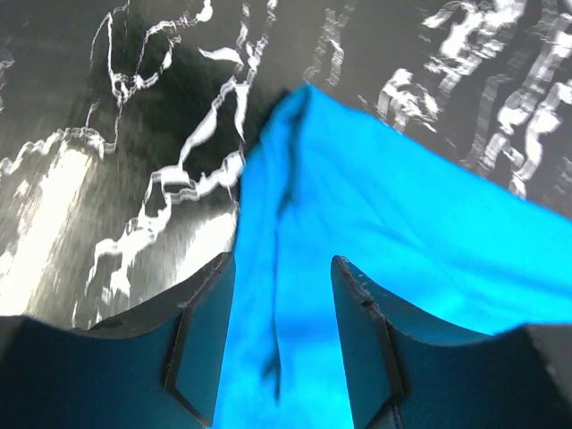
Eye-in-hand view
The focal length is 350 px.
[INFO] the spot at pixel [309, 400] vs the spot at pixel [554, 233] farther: the spot at pixel [554, 233]
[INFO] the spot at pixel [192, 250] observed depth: 21.5 centimeters
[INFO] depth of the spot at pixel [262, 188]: 21.7 centimeters
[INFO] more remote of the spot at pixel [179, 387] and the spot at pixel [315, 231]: the spot at pixel [315, 231]
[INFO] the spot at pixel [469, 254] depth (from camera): 30.2 centimeters
